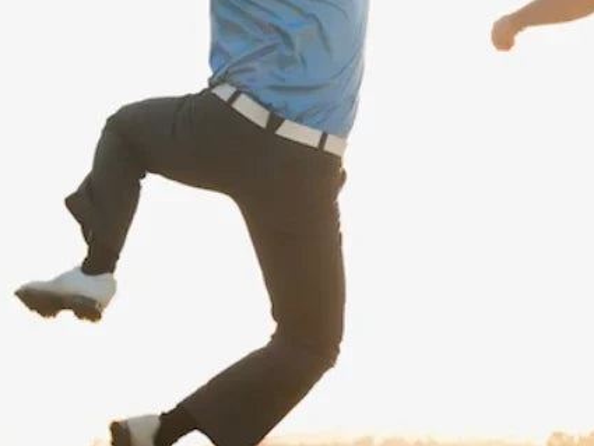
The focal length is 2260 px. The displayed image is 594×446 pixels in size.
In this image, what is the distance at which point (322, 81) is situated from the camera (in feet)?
24.4

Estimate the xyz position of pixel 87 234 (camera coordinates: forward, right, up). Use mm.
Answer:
(7566, -697, -38)

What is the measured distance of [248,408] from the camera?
7800mm

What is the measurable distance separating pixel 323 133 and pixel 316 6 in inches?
16.5

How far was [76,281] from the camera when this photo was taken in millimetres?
7423

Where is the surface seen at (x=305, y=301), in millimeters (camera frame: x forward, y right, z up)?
(7624, 29, -264)

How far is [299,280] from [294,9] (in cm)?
90

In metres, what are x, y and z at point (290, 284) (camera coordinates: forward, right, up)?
(7.58, -0.02, -0.21)

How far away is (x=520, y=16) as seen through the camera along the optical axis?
7.50m

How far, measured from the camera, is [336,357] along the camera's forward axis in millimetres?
7849

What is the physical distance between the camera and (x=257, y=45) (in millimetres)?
7469

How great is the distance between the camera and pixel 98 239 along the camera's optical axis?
297 inches

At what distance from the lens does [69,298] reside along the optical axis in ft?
24.2

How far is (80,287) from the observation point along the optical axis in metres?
7.41
